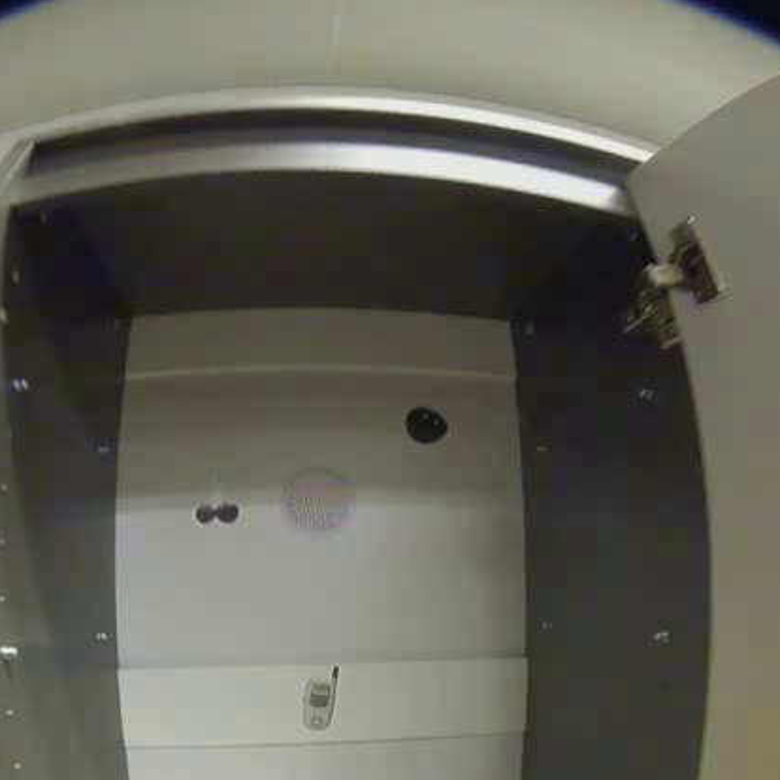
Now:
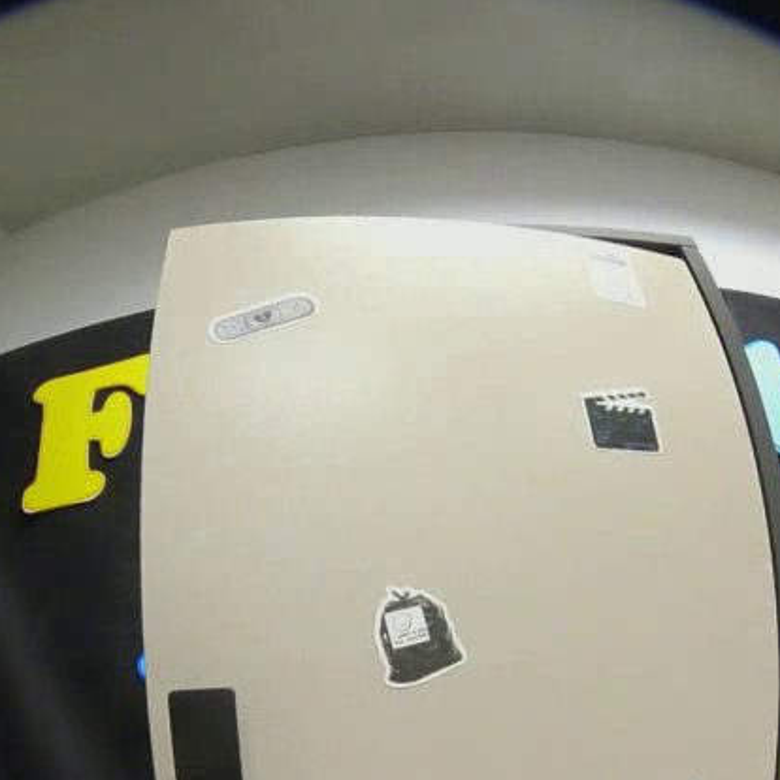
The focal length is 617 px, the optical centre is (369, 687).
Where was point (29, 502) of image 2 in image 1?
out of view
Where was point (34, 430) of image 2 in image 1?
out of view
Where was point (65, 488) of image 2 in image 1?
out of view
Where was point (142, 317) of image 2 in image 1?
out of view
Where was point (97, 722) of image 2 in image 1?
out of view
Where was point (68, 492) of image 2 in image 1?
out of view
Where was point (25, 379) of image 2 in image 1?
out of view
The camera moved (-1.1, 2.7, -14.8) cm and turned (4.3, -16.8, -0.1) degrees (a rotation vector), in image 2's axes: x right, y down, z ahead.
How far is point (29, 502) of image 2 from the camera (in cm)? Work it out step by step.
Same point in image 1: out of view, so can't triangulate
Depth ~ 98.5 cm
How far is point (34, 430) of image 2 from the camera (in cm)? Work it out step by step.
Same point in image 1: out of view, so can't triangulate
Depth ~ 98.4 cm
